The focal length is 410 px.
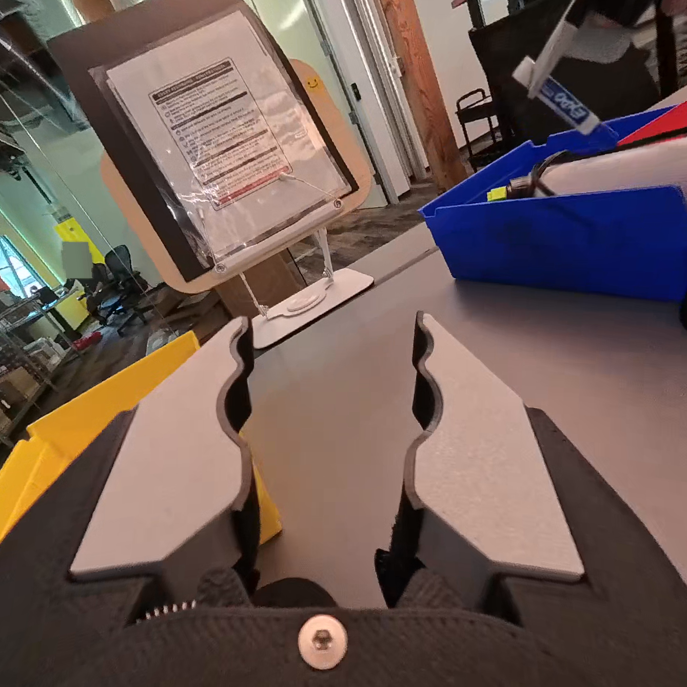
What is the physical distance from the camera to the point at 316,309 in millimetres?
672

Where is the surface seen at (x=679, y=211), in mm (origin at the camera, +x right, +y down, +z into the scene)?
(231, -91, 293)

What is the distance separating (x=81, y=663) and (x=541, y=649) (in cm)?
5.5

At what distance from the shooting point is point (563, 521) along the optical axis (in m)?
0.068

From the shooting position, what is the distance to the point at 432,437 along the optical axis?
0.084 m

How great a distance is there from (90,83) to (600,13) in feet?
1.976

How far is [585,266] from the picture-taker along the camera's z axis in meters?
0.382

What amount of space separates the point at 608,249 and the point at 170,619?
40.5 centimetres

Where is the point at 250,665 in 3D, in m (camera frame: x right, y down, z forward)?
(-0.011, 0.038, 0.047)

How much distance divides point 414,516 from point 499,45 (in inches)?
48.77

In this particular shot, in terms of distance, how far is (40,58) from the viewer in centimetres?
464.1

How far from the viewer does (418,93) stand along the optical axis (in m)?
2.934

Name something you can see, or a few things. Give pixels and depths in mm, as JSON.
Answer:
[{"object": "marker", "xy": [563, 104], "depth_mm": 401}, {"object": "grey table", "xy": [624, 442], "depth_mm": 256}, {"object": "blue bin", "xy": [563, 246], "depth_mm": 386}, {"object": "yellow bin", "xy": [56, 448], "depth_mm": 470}, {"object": "white stand", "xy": [306, 301], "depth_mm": 702}]

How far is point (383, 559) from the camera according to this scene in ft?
0.835

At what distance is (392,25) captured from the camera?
9.139ft
